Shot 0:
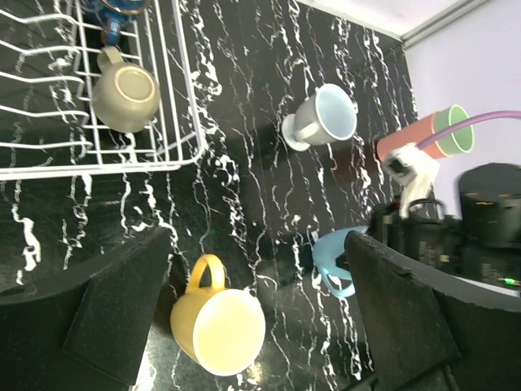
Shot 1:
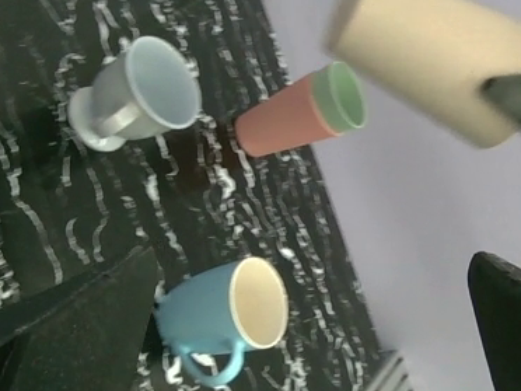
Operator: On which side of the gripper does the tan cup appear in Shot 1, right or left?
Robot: Right
